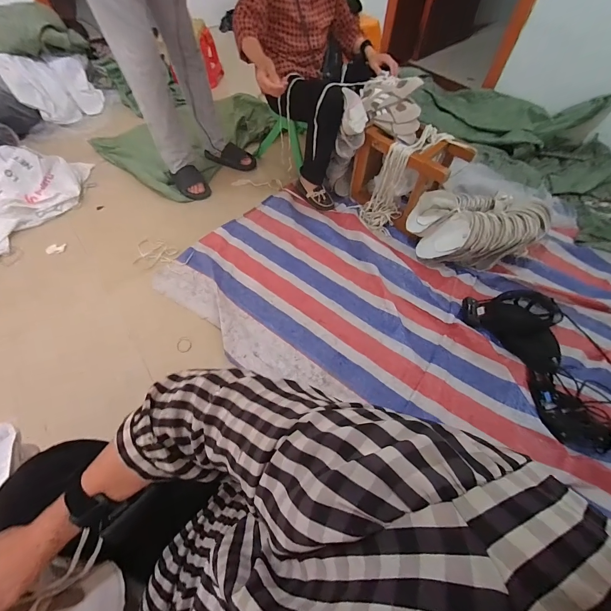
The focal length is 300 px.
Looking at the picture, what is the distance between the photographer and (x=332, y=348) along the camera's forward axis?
1.009 m

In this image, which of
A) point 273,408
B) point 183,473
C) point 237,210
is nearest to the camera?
point 273,408

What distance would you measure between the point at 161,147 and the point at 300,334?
1.121m

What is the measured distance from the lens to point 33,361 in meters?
0.946

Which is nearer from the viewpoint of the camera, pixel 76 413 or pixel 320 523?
pixel 320 523

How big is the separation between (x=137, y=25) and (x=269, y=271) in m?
0.966

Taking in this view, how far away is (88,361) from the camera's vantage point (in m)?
0.957

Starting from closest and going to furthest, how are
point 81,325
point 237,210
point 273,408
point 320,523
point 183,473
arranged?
point 320,523 < point 273,408 < point 183,473 < point 81,325 < point 237,210

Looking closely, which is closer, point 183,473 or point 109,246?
point 183,473

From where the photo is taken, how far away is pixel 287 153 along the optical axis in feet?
4.642

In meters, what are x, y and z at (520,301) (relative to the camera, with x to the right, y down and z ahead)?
(0.723, -0.013, 1.002)

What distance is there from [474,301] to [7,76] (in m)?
2.629

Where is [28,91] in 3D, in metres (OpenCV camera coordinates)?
(-1.578, -1.215, 1.696)

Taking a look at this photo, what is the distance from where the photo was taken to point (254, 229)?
4.382 ft

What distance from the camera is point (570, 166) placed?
4.652 feet

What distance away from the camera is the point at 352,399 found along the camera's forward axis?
88.9 cm

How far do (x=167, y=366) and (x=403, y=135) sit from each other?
1216 millimetres

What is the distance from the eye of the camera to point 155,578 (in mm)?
359

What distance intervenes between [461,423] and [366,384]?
0.928 feet

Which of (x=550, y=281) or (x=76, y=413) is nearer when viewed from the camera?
(x=76, y=413)

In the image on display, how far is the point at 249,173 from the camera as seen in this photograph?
1.575 meters

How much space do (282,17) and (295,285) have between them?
993 millimetres

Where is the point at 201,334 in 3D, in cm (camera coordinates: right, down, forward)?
(-36.1, 9.9, 103.4)
